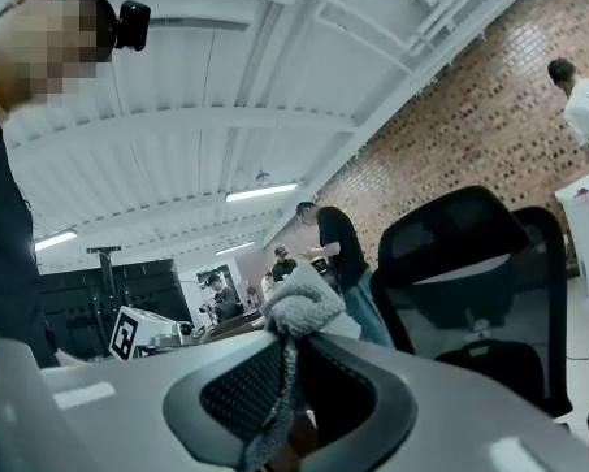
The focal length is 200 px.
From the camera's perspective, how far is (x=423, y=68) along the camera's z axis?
1508 mm

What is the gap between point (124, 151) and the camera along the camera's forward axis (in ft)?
5.26

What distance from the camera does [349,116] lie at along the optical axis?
2.59 meters

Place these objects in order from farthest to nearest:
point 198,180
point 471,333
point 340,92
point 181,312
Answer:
point 198,180, point 340,92, point 181,312, point 471,333

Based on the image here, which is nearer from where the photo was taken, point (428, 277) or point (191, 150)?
point (428, 277)

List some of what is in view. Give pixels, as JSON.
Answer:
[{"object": "cloth", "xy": [298, 307]}, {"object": "chair", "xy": [464, 265]}]

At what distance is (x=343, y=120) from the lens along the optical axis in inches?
99.30

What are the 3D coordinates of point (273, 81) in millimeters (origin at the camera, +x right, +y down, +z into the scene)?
(-209, -1524, 1641)

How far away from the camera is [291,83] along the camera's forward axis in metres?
1.75

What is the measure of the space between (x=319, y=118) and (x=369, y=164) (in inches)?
37.58

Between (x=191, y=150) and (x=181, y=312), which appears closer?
(x=181, y=312)

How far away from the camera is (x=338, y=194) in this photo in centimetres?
328.3

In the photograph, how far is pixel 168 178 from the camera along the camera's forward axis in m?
2.36

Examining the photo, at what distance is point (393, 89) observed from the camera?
1.99m

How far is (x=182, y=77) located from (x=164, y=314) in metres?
1.92

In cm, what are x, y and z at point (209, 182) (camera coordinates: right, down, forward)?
(-131.4, -82.6, 287.3)

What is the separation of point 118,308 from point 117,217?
226.6 cm

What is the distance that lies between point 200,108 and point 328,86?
142.2 centimetres
